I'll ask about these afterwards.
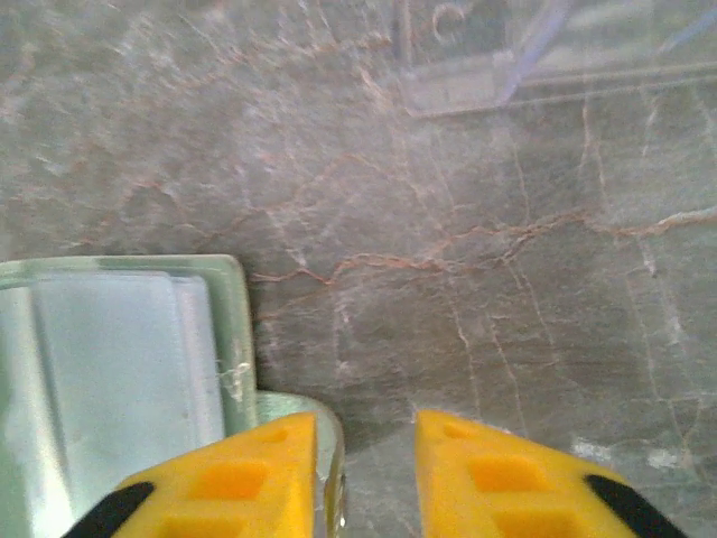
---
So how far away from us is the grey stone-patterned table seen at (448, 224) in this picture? Its depth is about 0.106 meters.
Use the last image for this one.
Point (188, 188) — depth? 0.130 meters from the camera.
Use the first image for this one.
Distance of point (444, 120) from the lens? That's 0.103 meters.
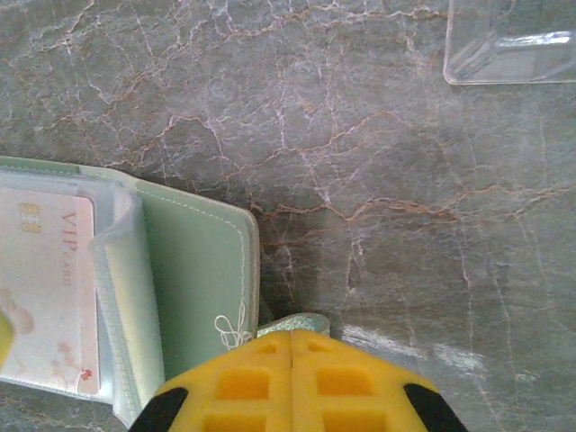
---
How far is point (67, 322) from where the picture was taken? That's 0.147 meters.
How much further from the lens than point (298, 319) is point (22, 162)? 0.040 meters, approximately.
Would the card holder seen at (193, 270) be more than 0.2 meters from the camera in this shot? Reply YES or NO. NO
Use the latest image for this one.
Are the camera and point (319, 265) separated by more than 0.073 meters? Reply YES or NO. YES
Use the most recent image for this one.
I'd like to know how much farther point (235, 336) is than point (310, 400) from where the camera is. That's about 0.060 meters.
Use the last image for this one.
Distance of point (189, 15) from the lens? Roughly 0.120 meters.
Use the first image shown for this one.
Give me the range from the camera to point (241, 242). It's 0.126 meters away.
